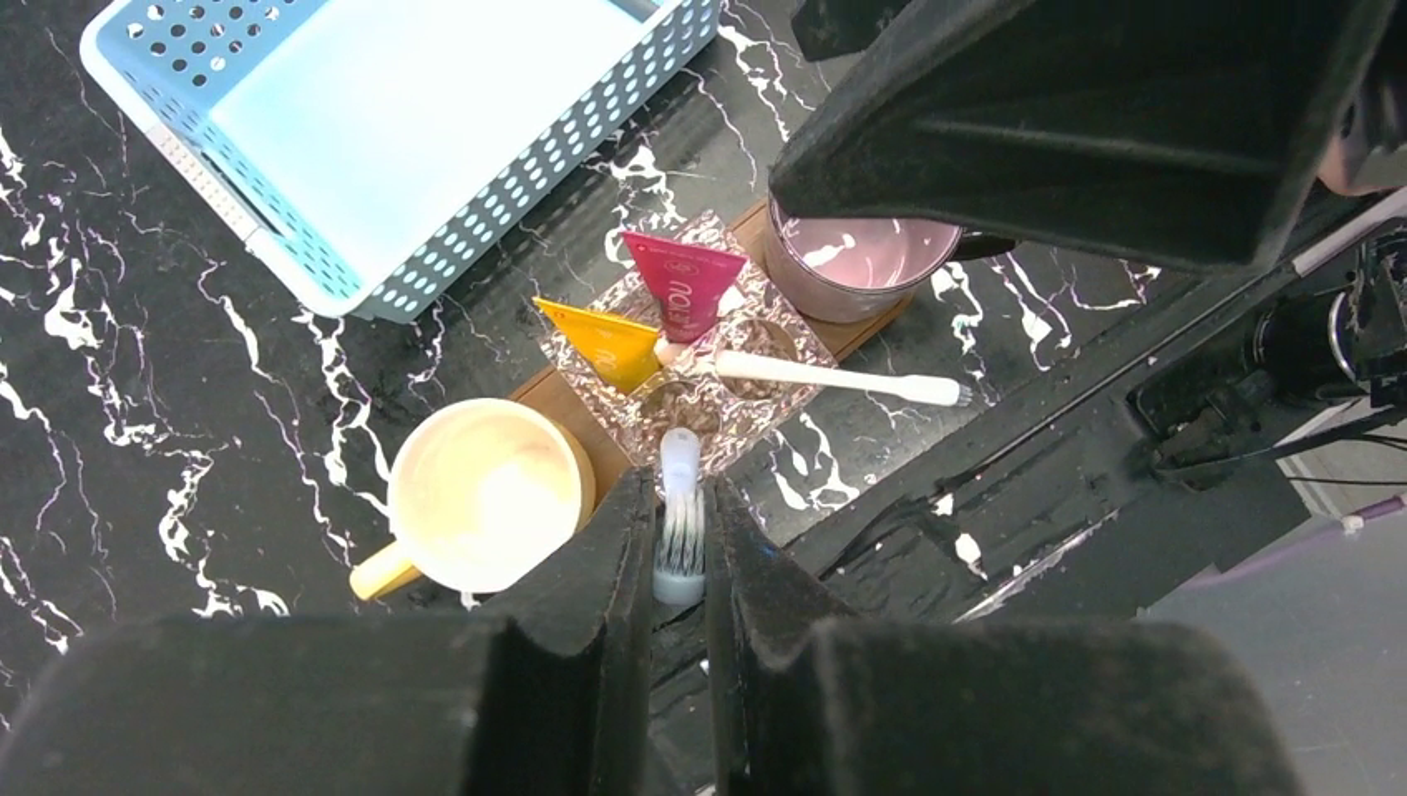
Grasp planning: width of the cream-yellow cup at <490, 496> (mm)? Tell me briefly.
Side to side, the width of the cream-yellow cup at <490, 496> is about 86 mm.
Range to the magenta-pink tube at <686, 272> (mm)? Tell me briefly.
The z-distance from the camera to the magenta-pink tube at <686, 272> is 280 mm.
